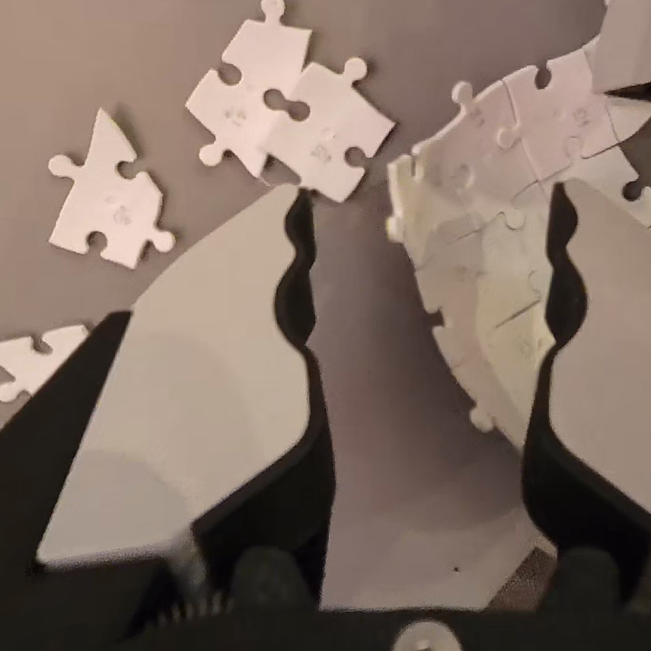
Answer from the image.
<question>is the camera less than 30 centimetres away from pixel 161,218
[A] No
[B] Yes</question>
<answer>B</answer>
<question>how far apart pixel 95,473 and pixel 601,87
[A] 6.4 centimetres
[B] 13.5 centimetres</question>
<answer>B</answer>
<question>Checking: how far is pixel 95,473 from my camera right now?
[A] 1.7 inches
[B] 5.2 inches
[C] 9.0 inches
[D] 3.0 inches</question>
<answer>D</answer>
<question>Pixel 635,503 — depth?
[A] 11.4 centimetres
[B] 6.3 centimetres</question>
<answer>B</answer>
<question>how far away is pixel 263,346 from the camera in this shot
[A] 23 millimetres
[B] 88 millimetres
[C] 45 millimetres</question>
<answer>B</answer>
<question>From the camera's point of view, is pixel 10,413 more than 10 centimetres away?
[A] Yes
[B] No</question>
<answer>A</answer>
